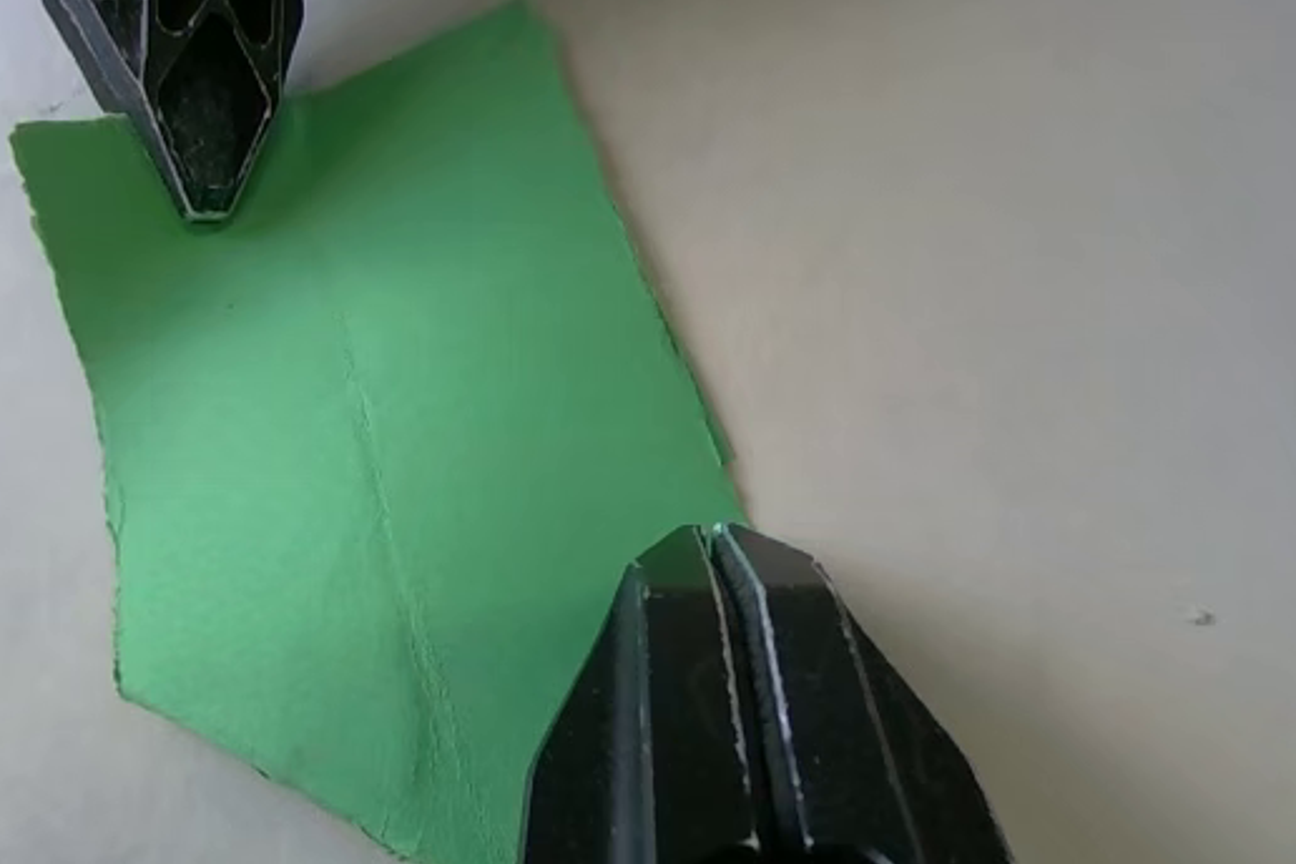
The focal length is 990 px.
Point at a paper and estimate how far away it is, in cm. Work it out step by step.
Position in the image: (400, 415)
Endpoints: (117, 549), (700, 406)
Span in pixels = sqrt((700 - 117)^2 + (549 - 406)^2) = 600 px
Actual span: about 6.9 cm
Distance from the camera = focal length * actual span / span in pixels = 990 * 6.9 / 600 = 11.4 cm
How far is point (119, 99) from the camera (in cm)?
12.4
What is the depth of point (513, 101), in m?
0.132
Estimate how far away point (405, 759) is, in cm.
9.5
